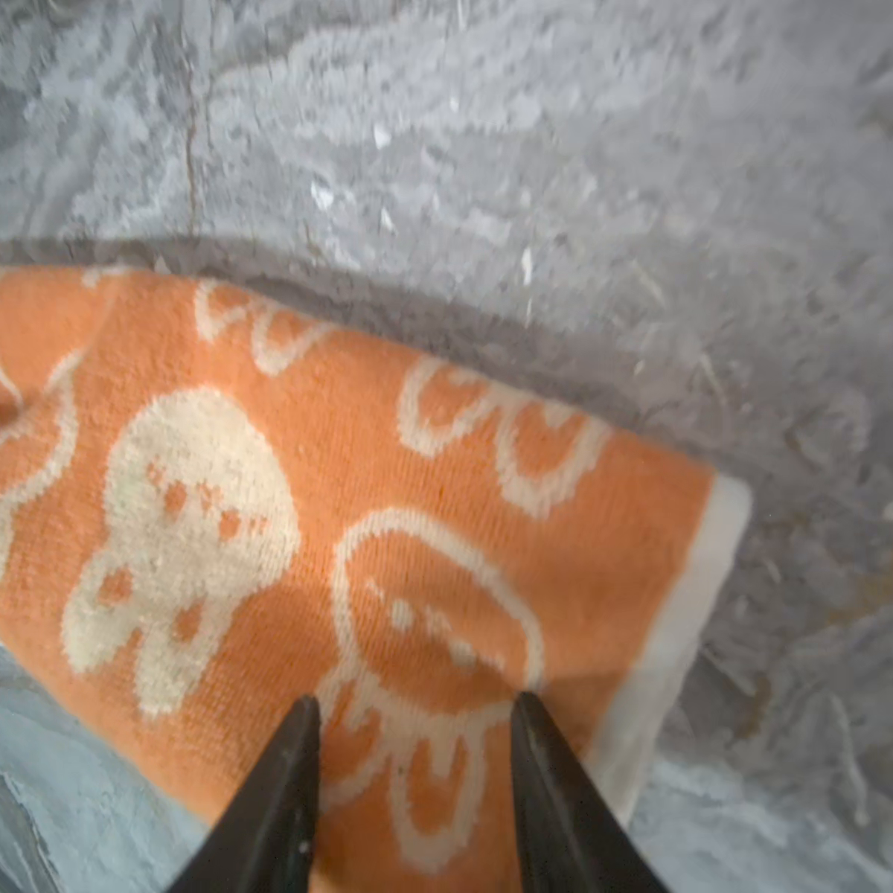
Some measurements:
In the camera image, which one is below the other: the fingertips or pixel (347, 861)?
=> pixel (347, 861)
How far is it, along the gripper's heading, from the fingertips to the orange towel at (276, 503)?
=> about 0.032 m
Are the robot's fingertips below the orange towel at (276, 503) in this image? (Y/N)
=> Y
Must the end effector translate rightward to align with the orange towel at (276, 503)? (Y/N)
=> N
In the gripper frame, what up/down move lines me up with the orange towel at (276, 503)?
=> 0.026 m up
